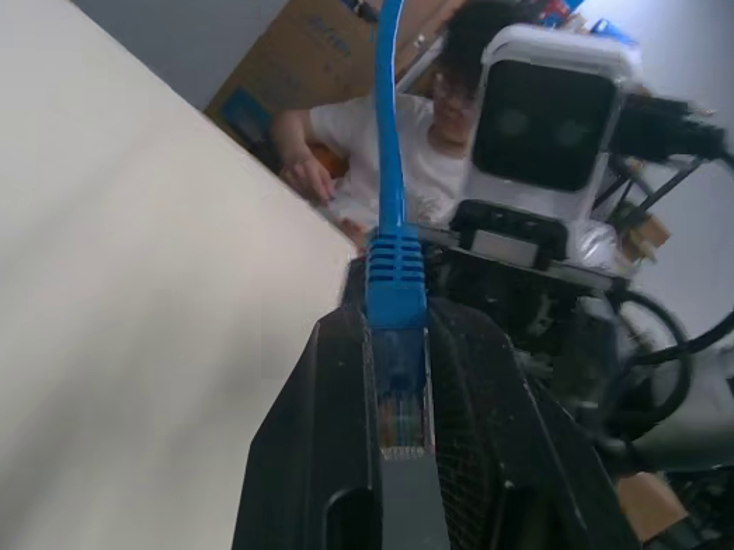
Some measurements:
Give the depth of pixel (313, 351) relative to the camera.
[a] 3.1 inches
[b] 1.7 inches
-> a
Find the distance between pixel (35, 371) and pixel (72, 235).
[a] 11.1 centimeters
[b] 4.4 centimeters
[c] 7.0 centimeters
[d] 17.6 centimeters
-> a
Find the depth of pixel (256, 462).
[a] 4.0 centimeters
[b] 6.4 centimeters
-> b
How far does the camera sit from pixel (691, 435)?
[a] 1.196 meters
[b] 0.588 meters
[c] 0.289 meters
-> c
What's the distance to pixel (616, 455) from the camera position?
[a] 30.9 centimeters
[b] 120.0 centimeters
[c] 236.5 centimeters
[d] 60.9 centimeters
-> a
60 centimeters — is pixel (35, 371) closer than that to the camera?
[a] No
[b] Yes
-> b
